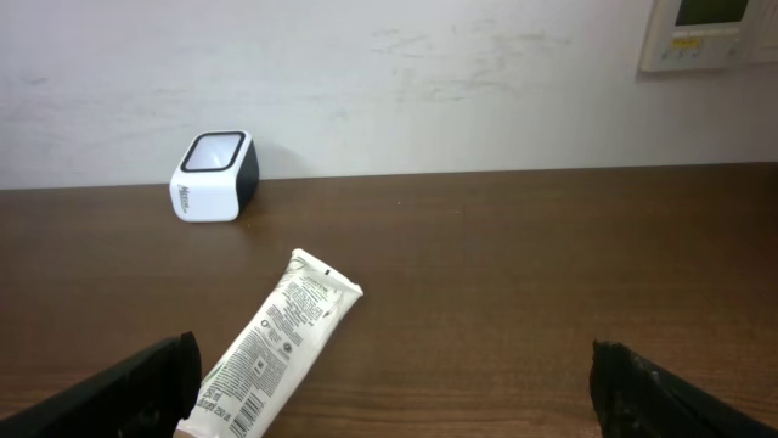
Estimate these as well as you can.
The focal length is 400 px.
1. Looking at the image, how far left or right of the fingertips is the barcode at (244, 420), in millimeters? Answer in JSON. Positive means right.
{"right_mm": -85}
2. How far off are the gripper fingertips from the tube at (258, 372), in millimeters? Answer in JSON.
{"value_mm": 196}
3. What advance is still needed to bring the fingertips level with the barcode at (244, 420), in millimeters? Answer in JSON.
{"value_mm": 92}
